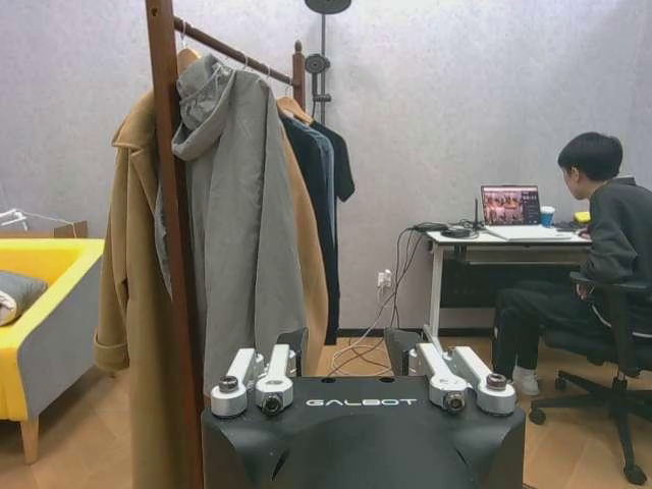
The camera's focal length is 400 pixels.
**Question:** What's the distance from my viewpoint to the spot at (498,132)? Give it in feet.
**Answer:** Approx. 7.9 feet.

**Question:** Camera-to-spot at (94,201) range? Give it in feet.
**Answer:** Approx. 8.0 feet.

**Question:** Which object, the grey hoodie at (240,214) or the spot at (559,445), has more distance to the camera?
**Answer:** The spot at (559,445).

**Question:** Checking: how far is the tan coat at (127,255) from my camera right now? Give it in feet.
**Answer:** Approx. 3.2 feet.

**Question:** Given the garment at (309,219) and the spot at (539,415), return the one farther from the camera.
**Answer:** The spot at (539,415).

**Question:** Range to the spot at (424,128)? Give it in feet.
**Answer:** Approx. 7.9 feet.

**Question:** What is the depth value of the spot at (50,115)? Give it in feet.
**Answer:** Approx. 7.7 feet.

